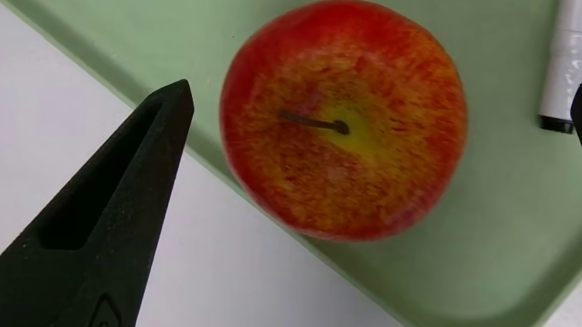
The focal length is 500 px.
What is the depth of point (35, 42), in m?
0.240
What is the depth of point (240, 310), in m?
0.225
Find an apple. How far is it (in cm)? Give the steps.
Pixel: (344, 103)
Opposite edges: (231, 64), (452, 174)
Apparent size = √((452 − 231)² + (174 − 64)²) = 247 px
Actual size ≈ 7.2 cm
Depth = focal length × actual size ÷ apparent size = 500 × 7.2 ÷ 247 = 14.6 cm
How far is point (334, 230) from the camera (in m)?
0.144
